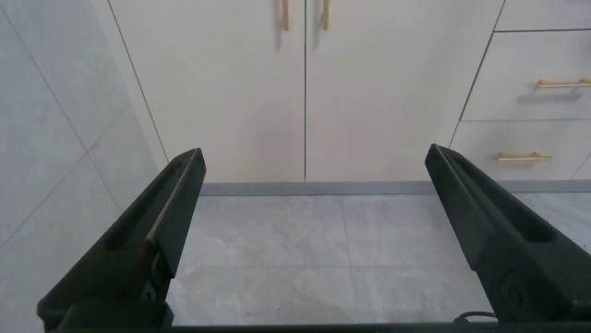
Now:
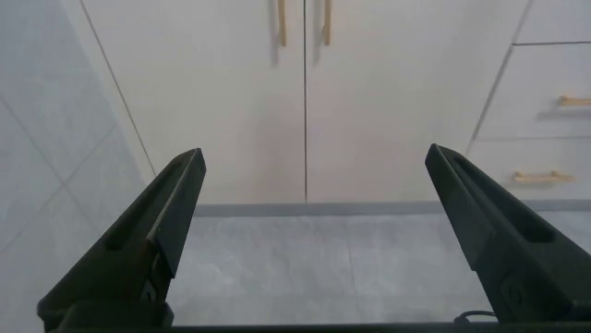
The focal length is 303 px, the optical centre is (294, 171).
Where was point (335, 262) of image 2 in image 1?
[331, 236]
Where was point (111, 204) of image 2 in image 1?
[125, 176]
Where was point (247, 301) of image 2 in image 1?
[249, 270]
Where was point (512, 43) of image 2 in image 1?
[494, 30]
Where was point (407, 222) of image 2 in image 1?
[400, 202]
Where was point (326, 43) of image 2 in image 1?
[324, 28]
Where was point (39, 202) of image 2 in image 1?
[66, 166]
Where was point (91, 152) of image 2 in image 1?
[109, 126]
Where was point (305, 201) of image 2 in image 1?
[304, 179]
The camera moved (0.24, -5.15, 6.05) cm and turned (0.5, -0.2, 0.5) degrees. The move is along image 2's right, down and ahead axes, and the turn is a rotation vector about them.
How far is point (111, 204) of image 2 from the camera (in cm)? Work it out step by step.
Match in image 1: (125, 176)
Lens distortion: small
With the camera's turn undone = (125, 176) rotated by (-0.5, 0.2, -0.5) degrees = (126, 180)
Shift in y = 180 - 204 = -24 px
Pixels from centre = 180 - 171 = 9 px
Depth = (focal length · move down - pixels from centre · move ahead) / shift = (303 · (-5.15) - 9 · 6.05) / (-24) = (-1560.45 - 54.45) / (-24) = -1614.9 / (-24) = 67.3 cm
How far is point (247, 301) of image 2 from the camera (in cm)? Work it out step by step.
Match in image 1: (249, 270)
Lens distortion: small
With the camera's turn undone = (249, 270) rotated by (-0.5, 0.2, -0.5) degrees = (251, 273)
Shift in y = 273 - 301 = -28 px
Pixels from centre = 273 - 171 = 102 px
Depth = (focal length · move down - pixels from centre · move ahead) / shift = (303 · (-5.15) - 102 · 6.05) / (-28) = (-1560.45 - 617.1) / (-28) = -2177.55 / (-28) = 77.8 cm
